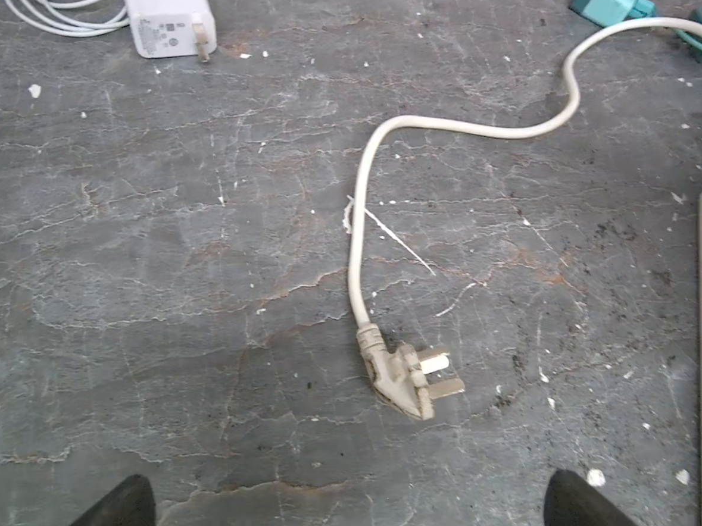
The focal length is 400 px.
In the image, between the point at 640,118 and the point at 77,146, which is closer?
the point at 77,146

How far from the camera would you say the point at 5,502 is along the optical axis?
16.4cm

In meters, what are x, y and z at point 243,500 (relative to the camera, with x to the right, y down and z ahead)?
(-0.048, 0.099, 0.176)

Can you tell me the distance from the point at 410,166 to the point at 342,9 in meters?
0.145

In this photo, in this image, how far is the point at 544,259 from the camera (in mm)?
253

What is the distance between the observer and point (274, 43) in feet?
0.964

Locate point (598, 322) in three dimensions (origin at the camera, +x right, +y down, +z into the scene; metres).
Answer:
(0.149, 0.034, 0.241)

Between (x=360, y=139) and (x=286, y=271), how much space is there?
0.102m

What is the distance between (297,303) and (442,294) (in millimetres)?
84

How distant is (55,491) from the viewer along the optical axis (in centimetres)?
16.8

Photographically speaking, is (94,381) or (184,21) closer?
(94,381)

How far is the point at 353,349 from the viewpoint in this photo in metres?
0.211

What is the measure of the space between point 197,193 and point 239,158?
0.033 metres

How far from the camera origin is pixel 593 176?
288 millimetres

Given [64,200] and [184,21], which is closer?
[64,200]

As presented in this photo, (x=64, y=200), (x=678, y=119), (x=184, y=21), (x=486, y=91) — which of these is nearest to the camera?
(x=64, y=200)

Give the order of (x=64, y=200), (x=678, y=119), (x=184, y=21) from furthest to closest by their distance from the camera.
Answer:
1. (x=678, y=119)
2. (x=184, y=21)
3. (x=64, y=200)

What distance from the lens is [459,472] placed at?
194mm

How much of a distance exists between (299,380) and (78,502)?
10.3 centimetres

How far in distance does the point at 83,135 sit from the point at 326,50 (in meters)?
0.170

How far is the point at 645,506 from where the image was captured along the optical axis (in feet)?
0.655

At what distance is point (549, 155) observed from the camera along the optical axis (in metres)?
0.290

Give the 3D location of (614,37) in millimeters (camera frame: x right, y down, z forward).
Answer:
(236, -188, 362)
